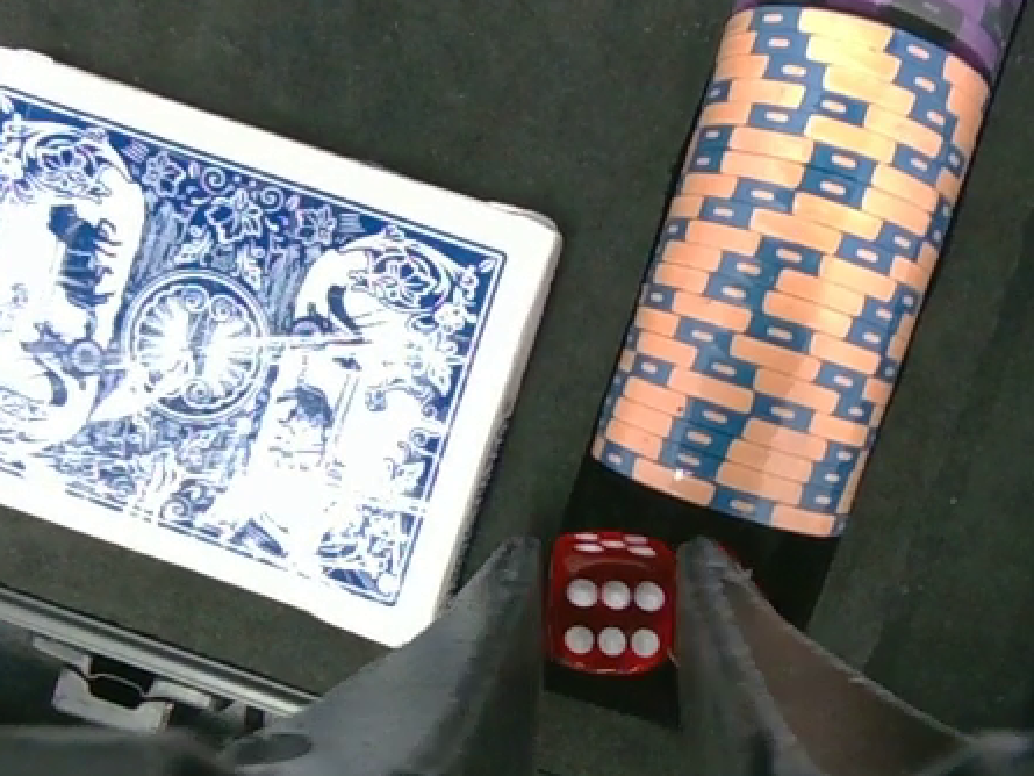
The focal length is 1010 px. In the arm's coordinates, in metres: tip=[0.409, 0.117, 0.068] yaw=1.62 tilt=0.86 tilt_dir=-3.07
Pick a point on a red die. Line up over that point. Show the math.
Red die: at (607, 619)
Going straight down, the gripper lands at: (610, 551)
Error right in the picture ≈ -0.001 m
Error up in the picture ≈ -0.011 m
Picture right, in the arm's axes = (cos(yaw), sin(yaw)) = (cos(1.62), sin(1.62)) = (-0.049, 0.999)
Picture up, in the arm's axes = (-sin(yaw), cos(yaw)) = (-0.999, -0.049)
Move = error right × picture right + error up × picture up = -0.001 × (-0.049, 0.999) + (-0.011) × (-0.999, -0.049) = (0.011, 0.000) m
Goal = tip + move = (0.409, 0.117) + (0.011, 0.000) = (0.420, 0.117) m
Distance to move = √(0.011² + 0.000²) = 0.011 m
Already lined up (within 0.02 m)? 0.011 < 0.02, so yes
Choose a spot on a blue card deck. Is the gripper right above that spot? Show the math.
Blue card deck: at (217, 328)
Going straight down, the gripper lands at: (610, 551)
Error right in the picture ≈ -0.057 m
Error up in the picture ≈ 0.034 m
Picture right, in the arm's axes = (cos(yaw), sin(yaw)) = (cos(1.62), sin(1.62)) = (-0.049, 0.999)
Picture up, in the arm's axes = (-sin(yaw), cos(yaw)) = (-0.999, -0.049)
Move = error right × picture right + error up × picture up = -0.057 × (-0.049, 0.999) + 0.034 × (-0.999, -0.049) = (-0.031, -0.059) m
Goal = tip + move = (0.409, 0.117) + (-0.031, -0.059) = (0.378, 0.058) m
Distance to move = √((-0.031)² + (-0.059)²) = 0.067 m
Lined up (within 0.02 m)? 0.067 ≥ 0.02, so no
